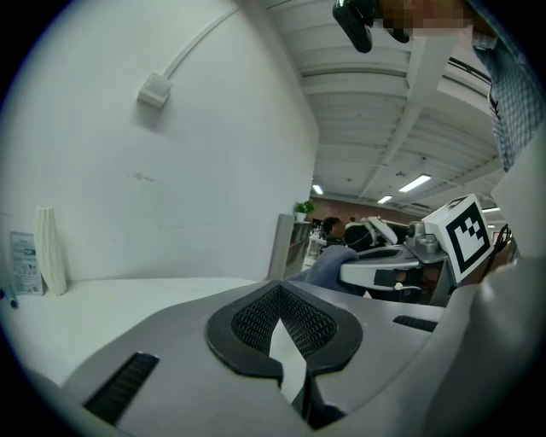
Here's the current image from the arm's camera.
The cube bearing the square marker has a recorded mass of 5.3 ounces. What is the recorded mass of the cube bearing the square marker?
The recorded mass of the cube is 5.3 ounces.
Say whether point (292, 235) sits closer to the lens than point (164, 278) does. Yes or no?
No.
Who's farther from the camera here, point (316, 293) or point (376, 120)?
Point (376, 120).
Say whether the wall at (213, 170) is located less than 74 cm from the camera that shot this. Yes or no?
Yes.
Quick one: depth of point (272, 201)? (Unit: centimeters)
99.6 cm.
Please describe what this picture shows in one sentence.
The picture shows a fisheye view of an indoor workspace, with grey and black gripper parts in the foreground, a large white wall on the left, and equipment with a marker cube on the right beneath a ceiling with lights.
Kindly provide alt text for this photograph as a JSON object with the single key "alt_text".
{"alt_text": "Wide-angle view past grey and black gripper parts into an indoor room with a wall on the left, ceiling lights, and a cube bearing a square marker on the right."}
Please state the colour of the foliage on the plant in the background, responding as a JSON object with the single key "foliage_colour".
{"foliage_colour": "green"}
